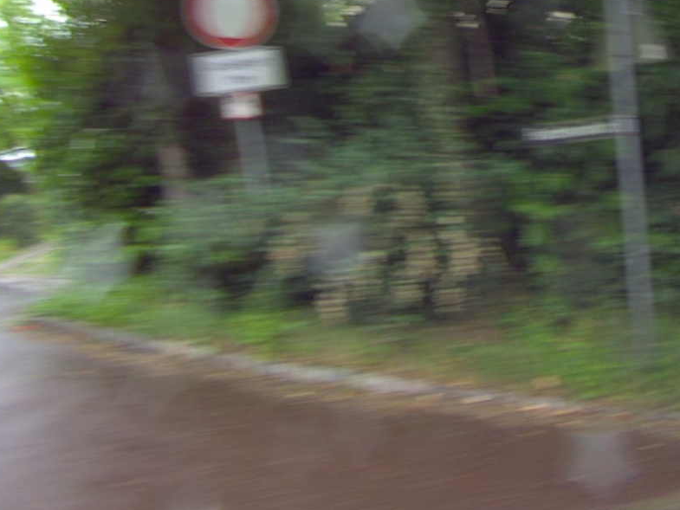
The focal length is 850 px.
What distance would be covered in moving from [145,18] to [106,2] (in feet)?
2.38

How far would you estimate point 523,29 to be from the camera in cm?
692

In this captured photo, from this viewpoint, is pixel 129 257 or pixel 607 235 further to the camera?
pixel 129 257

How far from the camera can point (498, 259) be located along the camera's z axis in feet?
23.3

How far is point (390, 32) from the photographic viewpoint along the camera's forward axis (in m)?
6.75

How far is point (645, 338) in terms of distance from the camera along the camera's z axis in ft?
19.5

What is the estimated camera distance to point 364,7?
7304mm

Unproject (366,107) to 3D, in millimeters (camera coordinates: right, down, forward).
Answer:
(244, -1235, 7386)

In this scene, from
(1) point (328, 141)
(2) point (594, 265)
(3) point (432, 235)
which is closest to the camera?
(3) point (432, 235)

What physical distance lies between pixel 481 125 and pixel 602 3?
1981mm

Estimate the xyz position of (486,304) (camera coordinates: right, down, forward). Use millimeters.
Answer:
(1170, 377, 6721)

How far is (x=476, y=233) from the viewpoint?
6687 mm

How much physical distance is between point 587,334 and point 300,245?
7.71 feet

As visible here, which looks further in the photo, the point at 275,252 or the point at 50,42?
the point at 50,42

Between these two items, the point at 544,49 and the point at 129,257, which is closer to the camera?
the point at 544,49

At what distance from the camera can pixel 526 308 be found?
6.65 metres

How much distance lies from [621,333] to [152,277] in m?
4.49

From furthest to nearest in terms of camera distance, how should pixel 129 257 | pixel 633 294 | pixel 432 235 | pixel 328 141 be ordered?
pixel 129 257 → pixel 328 141 → pixel 432 235 → pixel 633 294

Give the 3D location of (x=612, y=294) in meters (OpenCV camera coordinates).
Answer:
(2.22, 0.32, 6.80)

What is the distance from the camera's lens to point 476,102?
734 centimetres

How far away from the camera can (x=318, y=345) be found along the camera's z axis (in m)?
6.39

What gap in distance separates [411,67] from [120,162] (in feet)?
12.1

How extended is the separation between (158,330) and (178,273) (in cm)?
47
